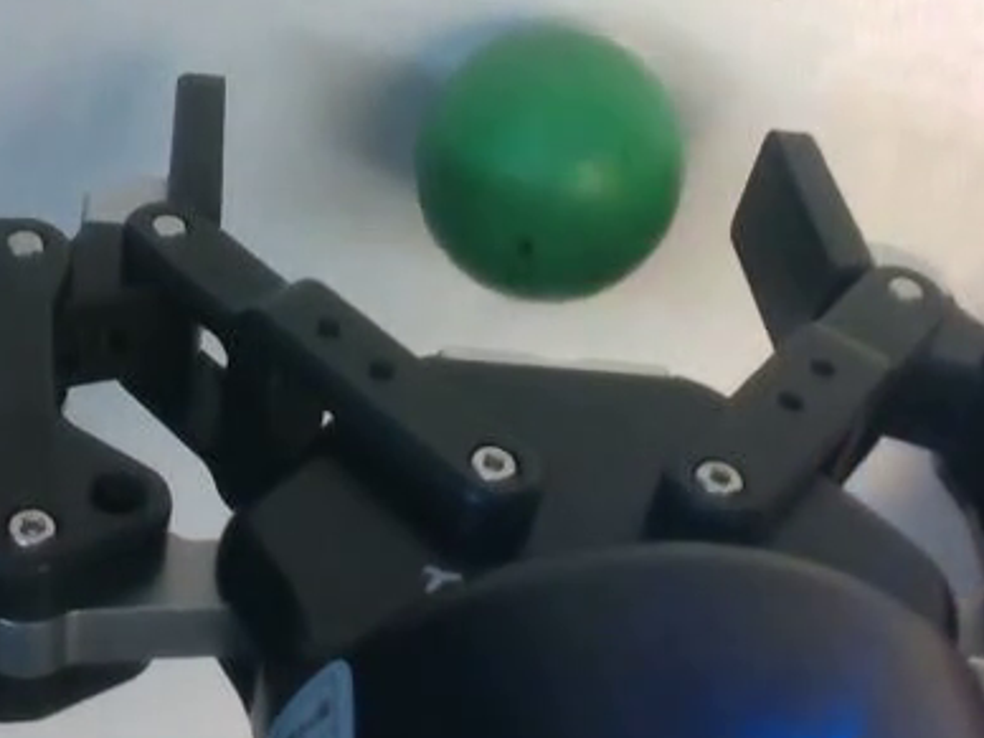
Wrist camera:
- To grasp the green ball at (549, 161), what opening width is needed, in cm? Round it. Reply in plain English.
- The green ball at (549, 161) is approximately 4 centimetres in width.
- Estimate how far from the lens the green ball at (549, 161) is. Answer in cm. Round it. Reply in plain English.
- The depth of the green ball at (549, 161) is 23 centimetres.
